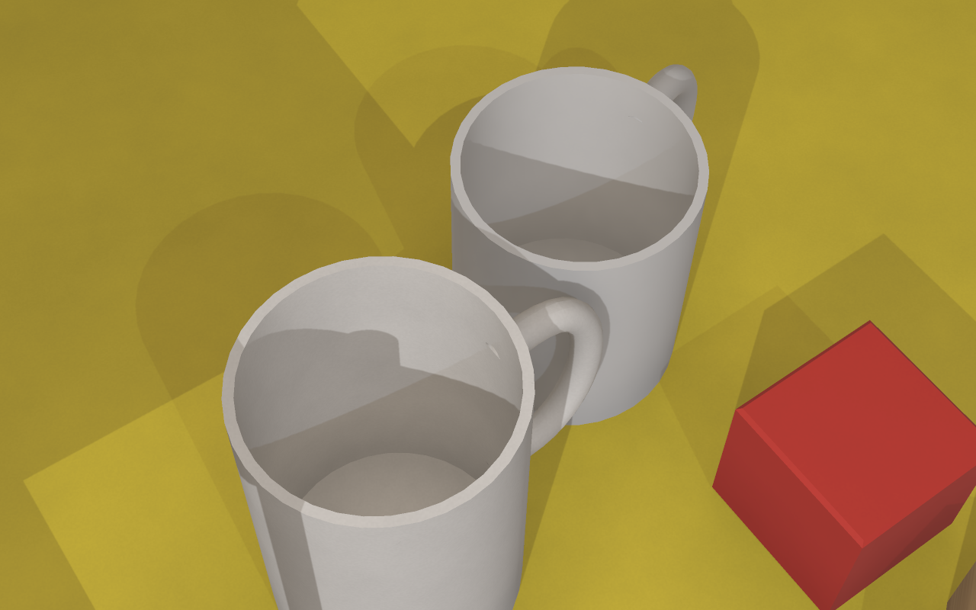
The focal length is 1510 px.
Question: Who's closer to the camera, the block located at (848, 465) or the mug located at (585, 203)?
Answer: the block

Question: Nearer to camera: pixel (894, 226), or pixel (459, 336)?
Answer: pixel (459, 336)

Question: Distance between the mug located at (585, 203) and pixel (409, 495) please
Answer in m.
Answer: about 0.119 m

